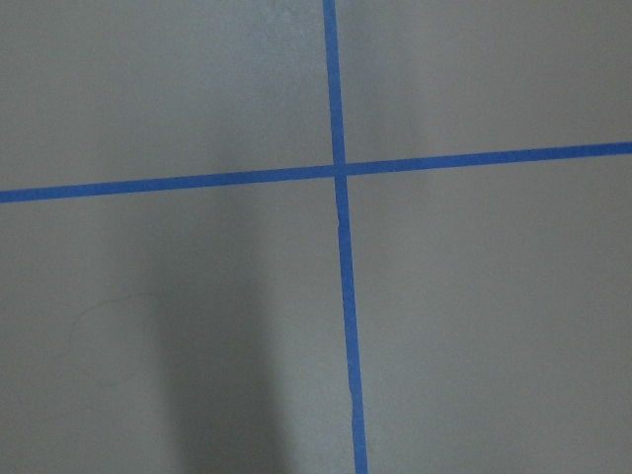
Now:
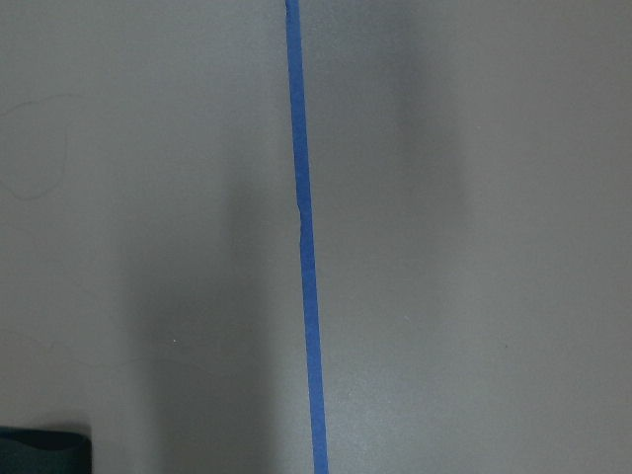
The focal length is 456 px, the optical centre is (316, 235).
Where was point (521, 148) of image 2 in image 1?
[540, 337]
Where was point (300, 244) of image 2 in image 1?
[353, 423]
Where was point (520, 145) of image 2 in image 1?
[539, 335]
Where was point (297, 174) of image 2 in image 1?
[349, 361]
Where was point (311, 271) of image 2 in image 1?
[363, 447]
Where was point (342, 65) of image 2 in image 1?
[386, 268]
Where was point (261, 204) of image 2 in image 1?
[318, 389]
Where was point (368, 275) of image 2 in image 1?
[413, 449]
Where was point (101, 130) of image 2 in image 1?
[175, 325]
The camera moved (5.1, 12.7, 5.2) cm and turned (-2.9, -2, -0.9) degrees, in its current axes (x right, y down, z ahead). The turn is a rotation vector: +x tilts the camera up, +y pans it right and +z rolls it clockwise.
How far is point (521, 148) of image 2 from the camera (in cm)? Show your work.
In image 1: (540, 337)
Lens distortion: small
Corrected for the turn = (540, 337) rotated by (2.9, 2, 0.9) degrees = (556, 318)
Disparity in y = 318 - 148 = 170 px
Pixels from centre = 318 - 235 = 83 px
Depth = (focal length * move down - pixels from centre * move ahead) / disparity = (456 * 12.7 - 83 * 5.2) / 170 = (5791.2 - 431.6) / 170 = 5359.6 / 170 = 31.5 cm
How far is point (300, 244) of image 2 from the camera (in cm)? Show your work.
In image 1: (353, 423)
Lens distortion: small
Corrected for the turn = (353, 423) rotated by (2.9, 2, 0.9) degrees = (365, 398)
Disparity in y = 398 - 244 = 154 px
Pixels from centre = 398 - 235 = 163 px
Depth = (focal length * move down - pixels from centre * move ahead) / disparity = (456 * 12.7 - 163 * 5.2) / 154 = (5791.2 - 847.6) / 154 = 4943.6 / 154 = 32.1 cm
